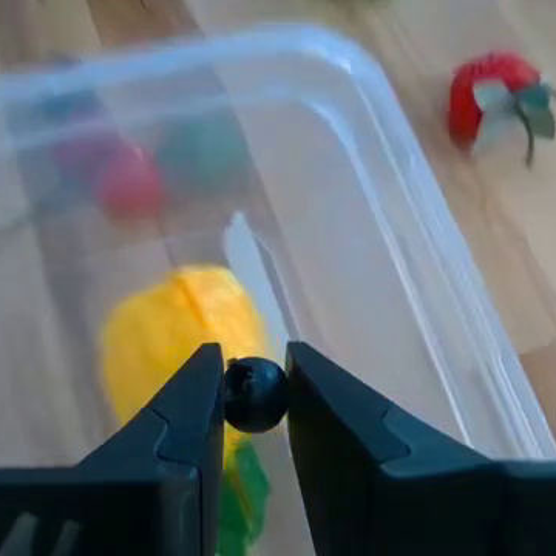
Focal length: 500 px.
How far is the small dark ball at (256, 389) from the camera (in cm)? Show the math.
Actual size ~ 1.5 cm
Edge pixels: (256, 357), (256, 433)
Apparent size = 433 - 357 = 76 px
Depth = focal length * actual size / apparent size = 500 * 1.5 / 76 = 9.9 cm
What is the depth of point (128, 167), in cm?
19.4
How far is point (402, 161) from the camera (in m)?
0.198
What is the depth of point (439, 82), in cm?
21.1
